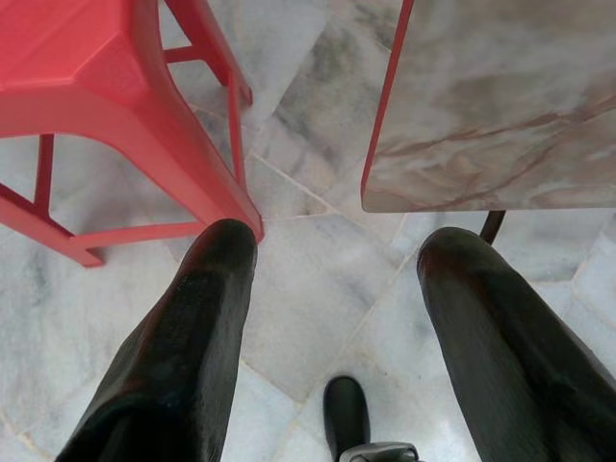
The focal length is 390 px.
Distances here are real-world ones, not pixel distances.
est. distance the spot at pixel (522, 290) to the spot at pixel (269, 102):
0.772 metres
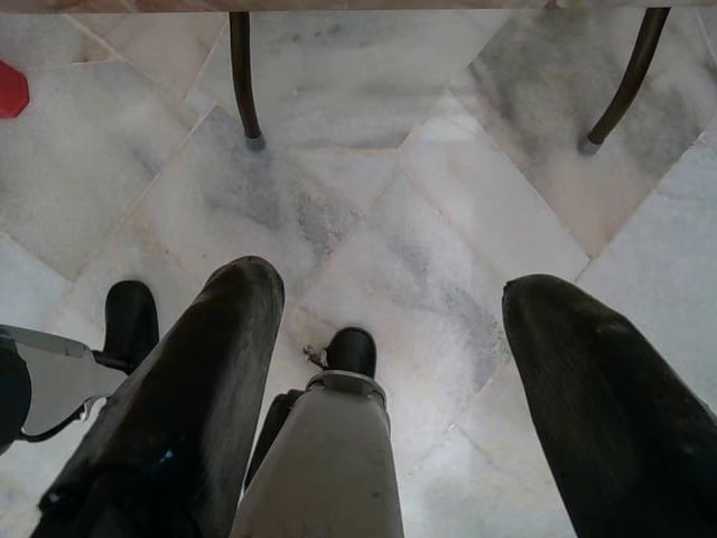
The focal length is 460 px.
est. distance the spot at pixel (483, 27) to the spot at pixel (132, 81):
0.511 metres
